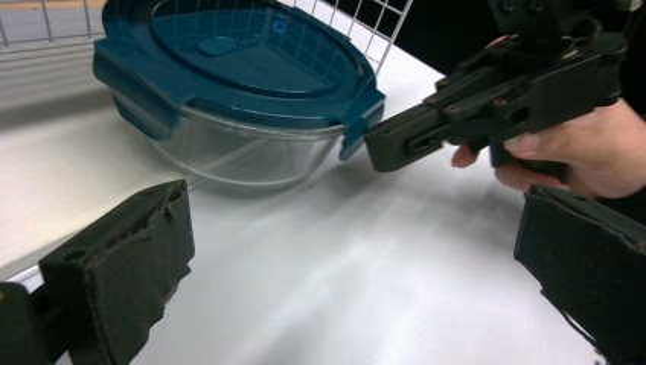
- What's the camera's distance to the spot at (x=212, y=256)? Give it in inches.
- The camera sees the spot at (x=212, y=256) at a depth of 7.0 in.
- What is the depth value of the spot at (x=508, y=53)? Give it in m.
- The depth of the spot at (x=508, y=53) is 0.190 m.
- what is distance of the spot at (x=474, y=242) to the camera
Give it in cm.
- The spot at (x=474, y=242) has a depth from the camera of 25.7 cm.
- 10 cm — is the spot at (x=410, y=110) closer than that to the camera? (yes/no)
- no
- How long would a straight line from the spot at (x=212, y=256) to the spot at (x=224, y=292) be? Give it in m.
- The 3D distance between the spot at (x=212, y=256) and the spot at (x=224, y=292) comes to 0.022 m.
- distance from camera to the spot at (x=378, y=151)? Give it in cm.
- Relative to the camera, the spot at (x=378, y=151) sits at a depth of 18.0 cm.
